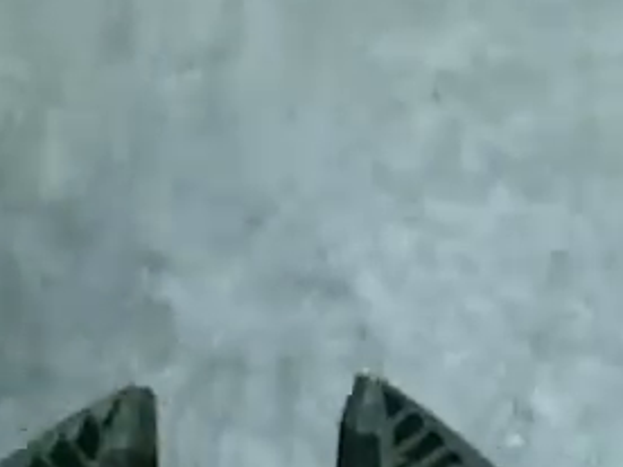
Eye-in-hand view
Let me know the depth of the spot at pixel (493, 278). Answer in a sentence.
The spot at pixel (493, 278) lies at roughly 23.0 centimeters from the camera.
The spot at pixel (199, 174) is how far from the camera? Answer in a sentence.
From the look of it, the spot at pixel (199, 174) is 22.5 centimeters from the camera.
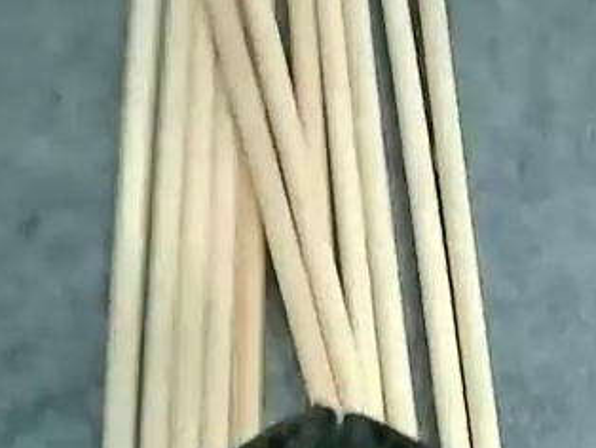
Let me know the depth of the spot at pixel (418, 88). Answer in a sentence.
The spot at pixel (418, 88) lies at roughly 18.9 centimeters from the camera.
The spot at pixel (591, 209) is how far from the camera? Answer in a sentence.
From the look of it, the spot at pixel (591, 209) is 18.4 centimeters from the camera.
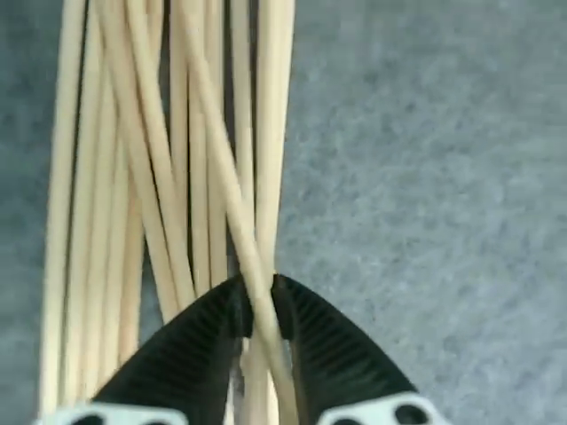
Let me know the depth of the others at (116, 177). Answer in a sentence.
The others at (116, 177) lie at roughly 12.6 centimeters from the camera.
The spot at pixel (332, 85) is how far from the camera? Answer in a sentence.
From the look of it, the spot at pixel (332, 85) is 15.1 centimeters from the camera.
